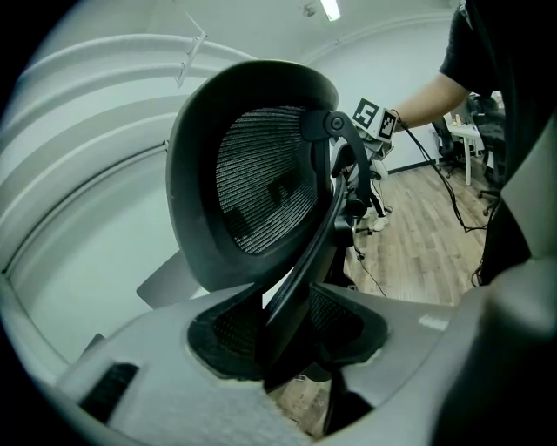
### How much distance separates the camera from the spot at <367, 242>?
Around 128.6 centimeters.

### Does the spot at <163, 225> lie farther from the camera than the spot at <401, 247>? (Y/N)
N.

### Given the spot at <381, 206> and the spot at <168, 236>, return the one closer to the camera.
The spot at <168, 236>.

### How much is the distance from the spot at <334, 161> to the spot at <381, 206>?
Around 143.3 centimeters.

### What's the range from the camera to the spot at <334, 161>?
Around 30.5 centimeters.

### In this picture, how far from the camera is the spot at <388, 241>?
Around 113.4 centimeters.

